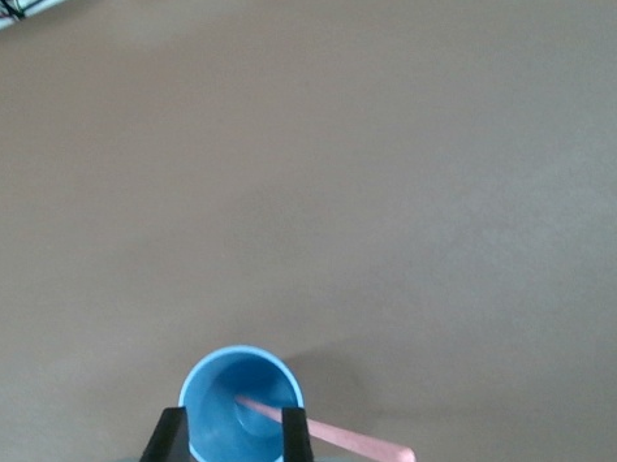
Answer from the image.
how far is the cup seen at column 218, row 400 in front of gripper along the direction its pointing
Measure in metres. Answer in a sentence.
To be level with the cup seen at column 218, row 400, the gripper must still advance 0.207 m.
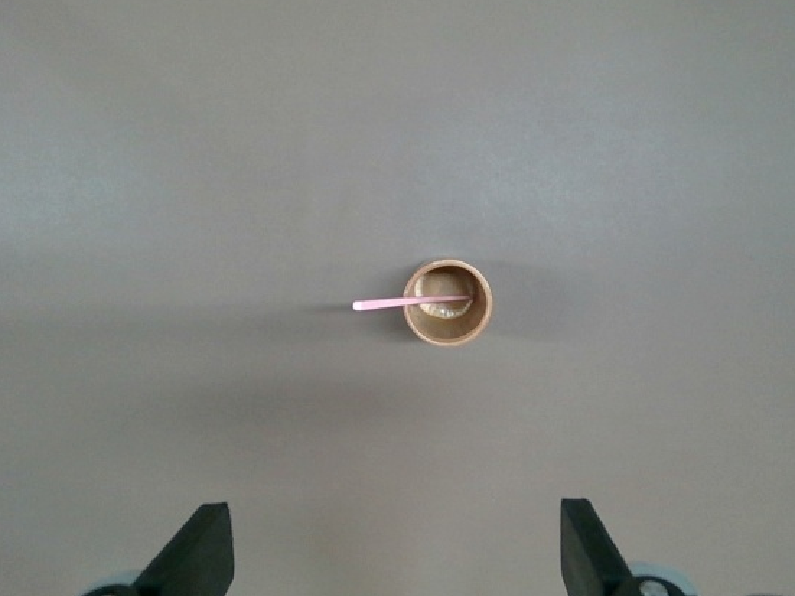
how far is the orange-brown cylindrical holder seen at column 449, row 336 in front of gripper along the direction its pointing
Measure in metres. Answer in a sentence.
To be level with the orange-brown cylindrical holder seen at column 449, row 336, the gripper must still advance 0.419 m.
